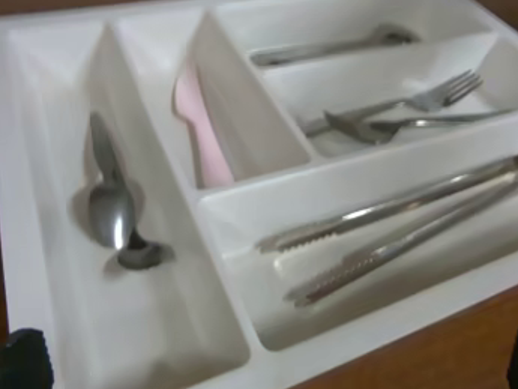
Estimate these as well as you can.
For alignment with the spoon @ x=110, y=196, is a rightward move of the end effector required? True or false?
false

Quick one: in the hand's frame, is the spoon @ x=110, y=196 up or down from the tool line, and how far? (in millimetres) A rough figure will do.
It's 67 mm down.

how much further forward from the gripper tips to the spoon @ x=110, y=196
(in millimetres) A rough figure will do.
The spoon @ x=110, y=196 is 193 mm ahead.

